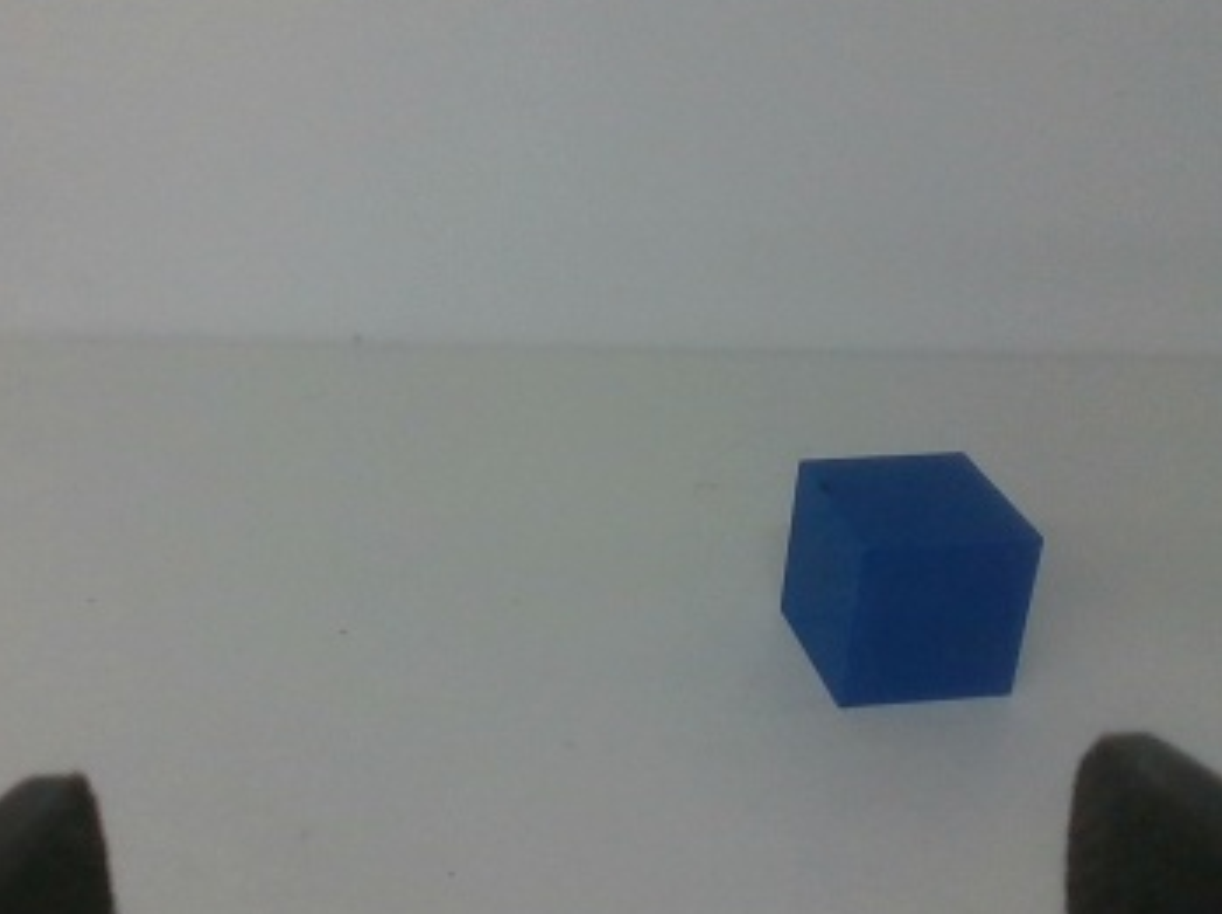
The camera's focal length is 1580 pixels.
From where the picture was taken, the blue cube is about 42.2 centimeters away.
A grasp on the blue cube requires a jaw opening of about 7.5 centimeters.
